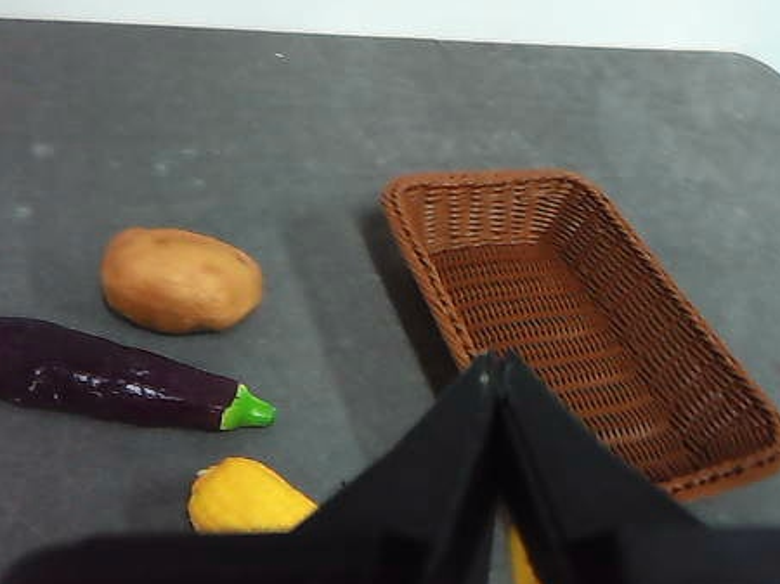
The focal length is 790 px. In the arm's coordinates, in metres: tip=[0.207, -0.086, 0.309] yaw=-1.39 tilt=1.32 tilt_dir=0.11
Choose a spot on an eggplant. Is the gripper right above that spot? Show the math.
Eggplant: pixel (39, 364)
Going straight down, the gripper lands: below the picture
Gap right in the picture ≈ -0.171 m
Gap up in the picture ≈ 0.199 m
Picture right, in the arm's axes = (cos(yaw), sin(yaw)) = (cos(-1.39), sin(-1.39)) = (0.180, -0.984)
Picture up, in the arm's axes = (-sin(yaw), cos(yaw)) = (0.984, 0.180)
Move = gap right × picture right + gap up × picture up = -0.171 × (0.180, -0.984) + 0.199 × (0.984, 0.180) = (0.165, 0.204) m
Goal = tip + move = (0.207, -0.086) + (0.165, 0.204) = (0.372, 0.118) m
Length of the move = √(0.165² + 0.204²) = 0.262 m
Lined up (within 0.02 m)? 0.262 ≥ 0.02, so no
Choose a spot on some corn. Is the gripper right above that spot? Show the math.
Corn: pixel (238, 496)
Going straight down, the gripper lands: below the picture
Gap right in the picture ≈ -0.055 m
Gap up in the picture ≈ 0.141 m
Picture right, in the arm's axes = (cos(yaw), sin(yaw)) = (cos(-1.39), sin(-1.39)) = (0.180, -0.984)
Picture up, in the arm's axes = (-sin(yaw), cos(yaw)) = (0.984, 0.180)
Move = gap right × picture right + gap up × picture up = -0.055 × (0.180, -0.984) + 0.141 × (0.984, 0.180) = (0.129, 0.080) m
Goal = tip + move = (0.207, -0.086) + (0.129, 0.080) = (0.336, -0.006) m
Length of the move = √(0.129² + 0.080²) = 0.152 m
Lined up (within 0.02 m)? 0.152 ≥ 0.02, so no
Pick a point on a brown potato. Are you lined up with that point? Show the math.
Brown potato: pixel (174, 279)
Going straight down, the gripper lands: below the picture
Gap right in the picture ≈ -0.125 m
Gap up in the picture ≈ 0.264 m
Picture right, in the arm's axes = (cos(yaw), sin(yaw)) = (cos(-1.39), sin(-1.39)) = (0.180, -0.984)
Picture up, in the arm's axes = (-sin(yaw), cos(yaw)) = (0.984, 0.180)
Move = gap right × picture right + gap up × picture up = -0.125 × (0.180, -0.984) + 0.264 × (0.984, 0.180) = (0.237, 0.171) m
Goal = tip + move = (0.207, -0.086) + (0.237, 0.171) = (0.444, 0.085) m
Length of the move = √(0.237² + 0.171²) = 0.292 m
Lined up (within 0.02 m)? 0.292 ≥ 0.02, so no
